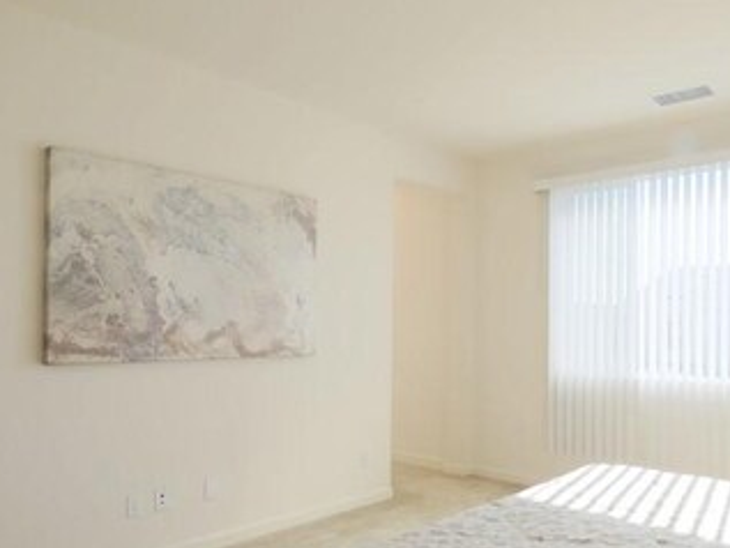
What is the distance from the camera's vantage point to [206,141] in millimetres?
3600

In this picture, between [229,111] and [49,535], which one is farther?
[229,111]

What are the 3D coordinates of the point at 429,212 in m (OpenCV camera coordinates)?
(0.60, -0.51, 5.60)

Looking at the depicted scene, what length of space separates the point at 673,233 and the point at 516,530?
2.71m

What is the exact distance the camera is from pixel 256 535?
11.9ft

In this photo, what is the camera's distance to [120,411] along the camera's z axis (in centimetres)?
324

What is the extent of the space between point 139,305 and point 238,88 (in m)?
1.31

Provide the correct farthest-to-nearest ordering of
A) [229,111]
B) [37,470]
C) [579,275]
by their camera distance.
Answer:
1. [579,275]
2. [229,111]
3. [37,470]

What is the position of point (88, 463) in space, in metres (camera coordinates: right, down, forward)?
(-1.24, 0.89, 3.13)

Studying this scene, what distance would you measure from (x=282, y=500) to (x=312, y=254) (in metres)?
1.47

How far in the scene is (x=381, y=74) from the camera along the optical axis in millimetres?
3489

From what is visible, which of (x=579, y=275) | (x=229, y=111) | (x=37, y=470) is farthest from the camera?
(x=579, y=275)

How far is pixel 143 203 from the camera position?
3.31 m

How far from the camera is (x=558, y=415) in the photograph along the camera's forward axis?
442cm

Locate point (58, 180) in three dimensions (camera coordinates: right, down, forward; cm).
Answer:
(-130, -39, 308)

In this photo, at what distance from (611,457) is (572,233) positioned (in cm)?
158

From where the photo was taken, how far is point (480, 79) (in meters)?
3.47

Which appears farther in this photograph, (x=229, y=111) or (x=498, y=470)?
(x=498, y=470)

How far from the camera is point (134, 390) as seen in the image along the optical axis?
3.30 meters

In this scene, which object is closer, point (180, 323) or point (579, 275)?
point (180, 323)

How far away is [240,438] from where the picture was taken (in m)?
3.65

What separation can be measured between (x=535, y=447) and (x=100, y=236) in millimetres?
3183

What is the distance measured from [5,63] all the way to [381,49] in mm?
1582
